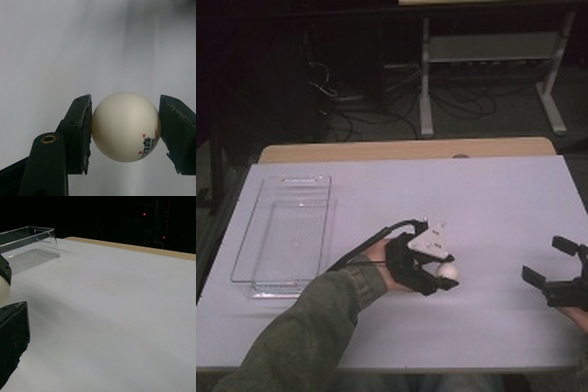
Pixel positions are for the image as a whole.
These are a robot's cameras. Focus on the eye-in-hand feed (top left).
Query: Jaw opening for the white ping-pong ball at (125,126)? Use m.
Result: 0.033 meters, roughly.
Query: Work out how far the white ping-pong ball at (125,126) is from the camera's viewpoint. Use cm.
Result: The camera is 7.5 centimeters from the white ping-pong ball at (125,126).
